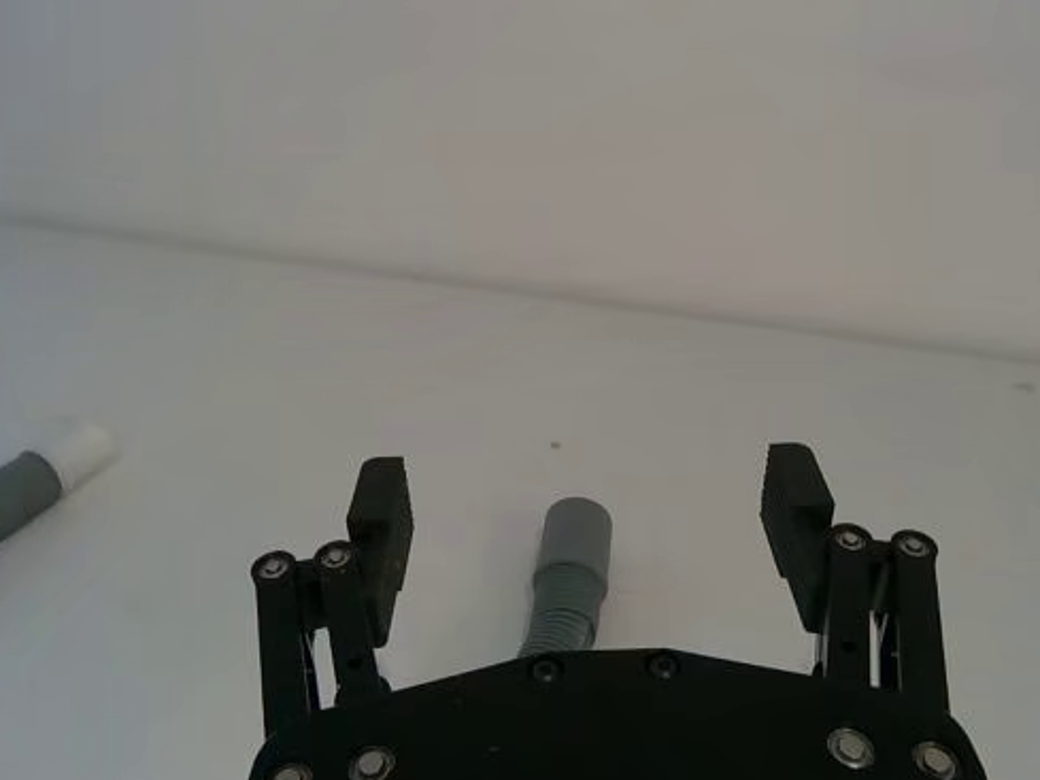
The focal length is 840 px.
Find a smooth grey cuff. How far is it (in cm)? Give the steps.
Location: (573, 530)
Opposite edges: (544, 534), (608, 546)
Size in the image = sqrt((608 - 544)^2 + (546 - 534)^2) = 65 px
True size ≈ 2.6 cm
Distance = focal length * true size / size in the image = 840 * 2.6 / 65 = 33.6 cm
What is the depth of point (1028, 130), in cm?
43.6
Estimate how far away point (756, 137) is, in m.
0.47
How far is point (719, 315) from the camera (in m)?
0.54
